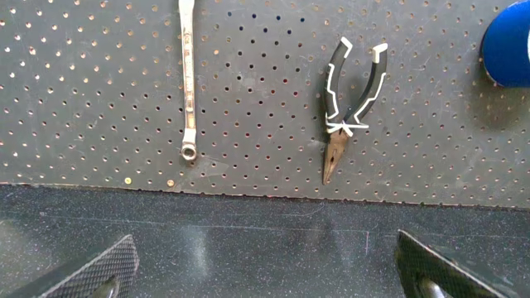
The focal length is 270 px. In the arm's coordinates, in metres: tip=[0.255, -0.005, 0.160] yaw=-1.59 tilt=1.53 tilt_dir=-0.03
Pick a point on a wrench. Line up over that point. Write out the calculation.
Wrench: at (189, 79)
Going straight down, the gripper lands: below the picture
Offset right in the picture: about -0.089 m
Offset up in the picture: about 0.215 m
Picture right, in the arm's axes = (cos(yaw), sin(yaw)) = (cos(-1.59), sin(-1.59)) = (-0.019, -1.000)
Picture up, in the arm's axes = (-sin(yaw), cos(yaw)) = (1.000, -0.019)
Move = offset right * picture right + offset up * picture up = -0.089 * (-0.019, -1.000) + 0.215 * (1.000, -0.019) = (0.217, 0.085) m
Target = tip + move = (0.255, -0.005) + (0.217, 0.085) = (0.472, 0.080) m
Length of the move = sqrt(0.217^2 + 0.085^2) = 0.233 m
Lined up before moving (within 0.02 m)? 0.233 >= 0.02, so no
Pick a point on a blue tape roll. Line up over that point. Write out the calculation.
Blue tape roll: at (507, 45)
Going straight down, the gripper lands: below the picture
Offset right in the picture: about 0.229 m
Offset up in the picture: about 0.233 m
Picture right, in the arm's axes = (cos(yaw), sin(yaw)) = (cos(-1.59), sin(-1.59)) = (-0.019, -1.000)
Picture up, in the arm's axes = (-sin(yaw), cos(yaw)) = (1.000, -0.019)
Move = offset right * picture right + offset up * picture up = 0.229 * (-0.019, -1.000) + 0.233 * (1.000, -0.019) = (0.229, -0.233) m
Target = tip + move = (0.255, -0.005) + (0.229, -0.233) = (0.484, -0.238) m
Length of the move = sqrt(0.229^2 + (-0.233)^2) = 0.327 m
Lined up before moving (within 0.02 m)? 0.327 >= 0.02, so no
